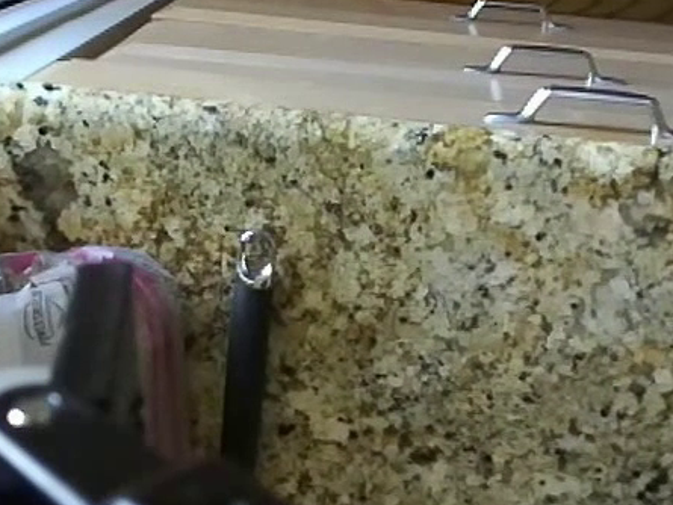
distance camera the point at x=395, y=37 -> Close to 1.055m.
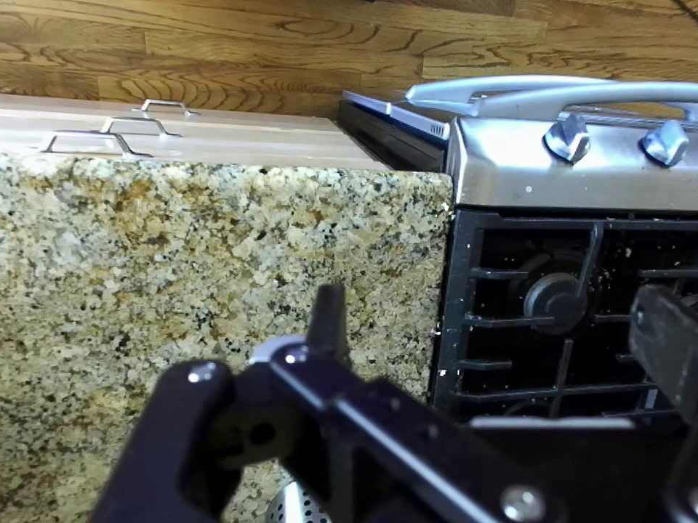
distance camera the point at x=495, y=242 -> Close to 0.605m.
